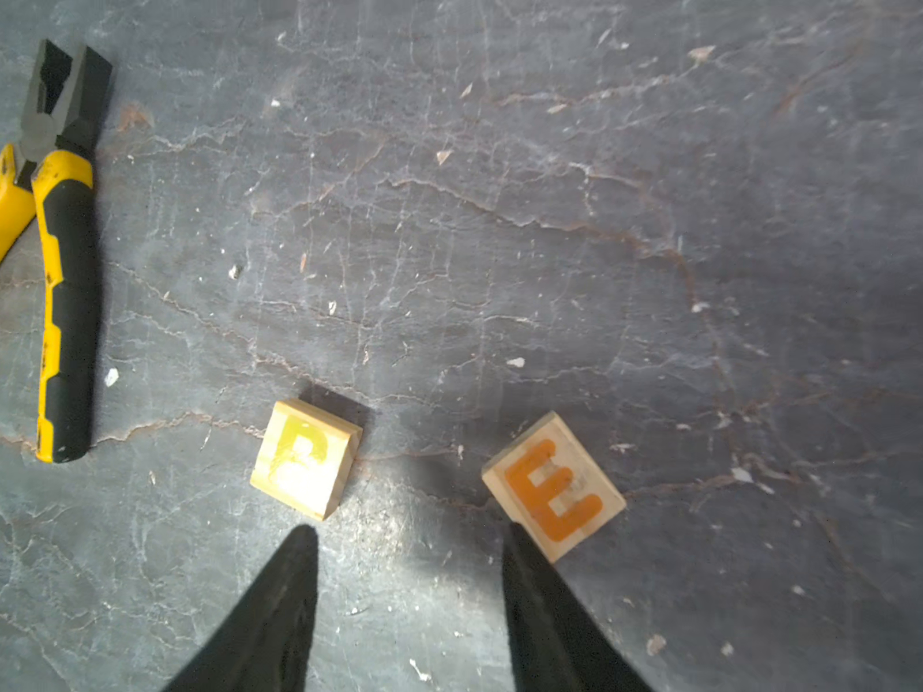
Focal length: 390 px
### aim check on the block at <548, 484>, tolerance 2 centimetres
Nope

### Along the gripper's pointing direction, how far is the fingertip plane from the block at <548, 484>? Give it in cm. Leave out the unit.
2.3

